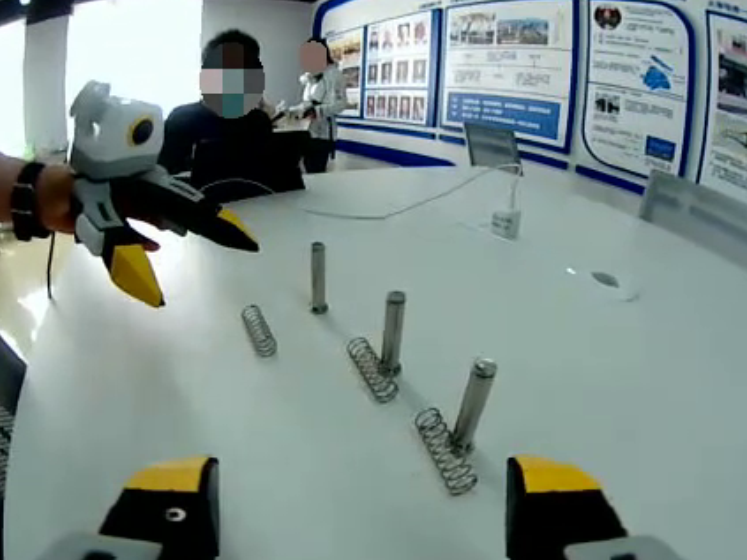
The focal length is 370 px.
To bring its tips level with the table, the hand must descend 0.050 m.
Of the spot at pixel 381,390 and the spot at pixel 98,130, the spot at pixel 98,130 is higher.
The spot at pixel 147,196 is 0.097 m above the table.
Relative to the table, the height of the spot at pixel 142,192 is 0.102 m.
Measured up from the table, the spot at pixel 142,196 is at 0.098 m.
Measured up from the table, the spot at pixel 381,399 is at 0.000 m.
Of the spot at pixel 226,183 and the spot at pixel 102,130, the spot at pixel 226,183 is lower.
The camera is 0.162 m above the table.
